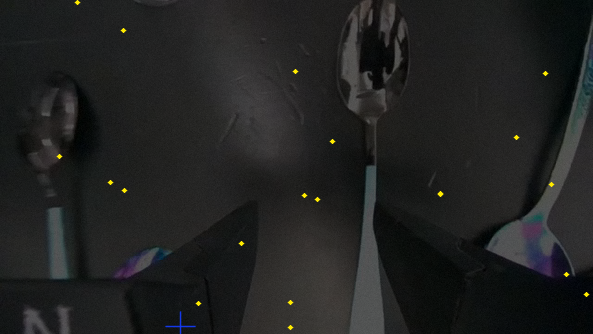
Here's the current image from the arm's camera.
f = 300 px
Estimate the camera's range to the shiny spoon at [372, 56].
5.8 inches

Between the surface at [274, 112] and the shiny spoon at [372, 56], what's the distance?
2.3 inches

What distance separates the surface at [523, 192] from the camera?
6.0 inches

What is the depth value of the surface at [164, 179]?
6.8 inches

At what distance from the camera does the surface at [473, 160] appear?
6.1 inches

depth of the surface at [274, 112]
6.4 inches

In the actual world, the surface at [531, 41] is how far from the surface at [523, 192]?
3.0 inches

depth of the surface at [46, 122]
6.6 inches

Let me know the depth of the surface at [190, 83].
6.5 inches

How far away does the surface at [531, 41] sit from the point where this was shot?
5.8 inches

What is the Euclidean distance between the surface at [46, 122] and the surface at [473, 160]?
9.2 inches

